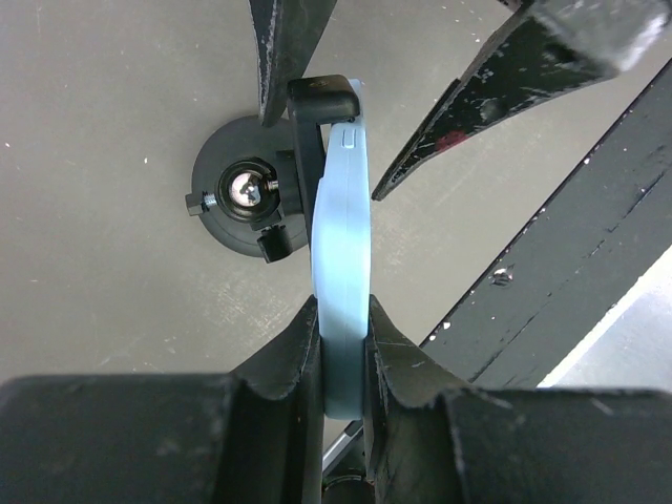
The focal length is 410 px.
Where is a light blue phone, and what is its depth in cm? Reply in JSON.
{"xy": [341, 232], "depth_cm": 9.3}
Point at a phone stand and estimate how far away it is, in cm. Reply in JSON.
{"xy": [236, 201], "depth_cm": 16.3}
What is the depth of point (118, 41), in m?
0.31
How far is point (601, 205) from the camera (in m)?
0.35
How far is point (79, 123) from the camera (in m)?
0.32
